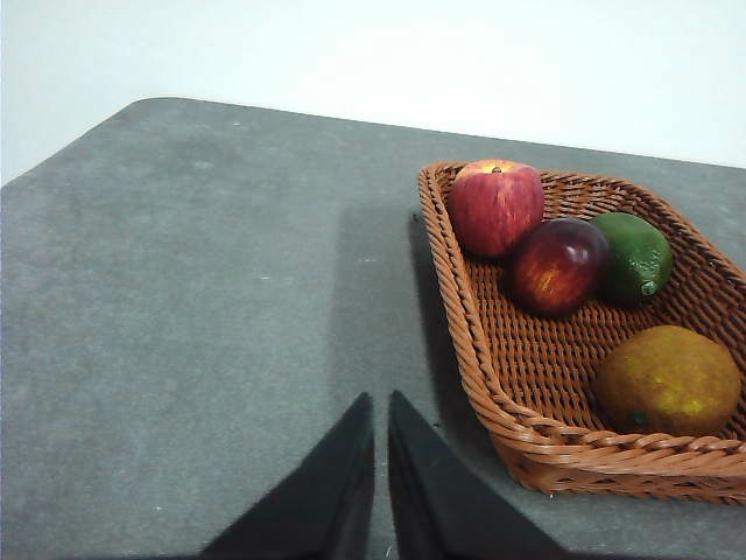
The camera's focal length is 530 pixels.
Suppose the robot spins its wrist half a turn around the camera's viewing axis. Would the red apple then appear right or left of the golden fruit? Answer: right
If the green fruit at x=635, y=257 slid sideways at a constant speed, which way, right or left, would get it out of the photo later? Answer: left
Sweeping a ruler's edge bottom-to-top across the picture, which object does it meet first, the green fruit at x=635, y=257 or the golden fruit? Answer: the golden fruit
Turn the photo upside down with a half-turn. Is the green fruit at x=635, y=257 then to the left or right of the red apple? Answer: left
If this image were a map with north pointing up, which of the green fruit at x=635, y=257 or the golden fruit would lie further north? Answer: the green fruit
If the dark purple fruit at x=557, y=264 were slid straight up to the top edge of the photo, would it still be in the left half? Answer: no
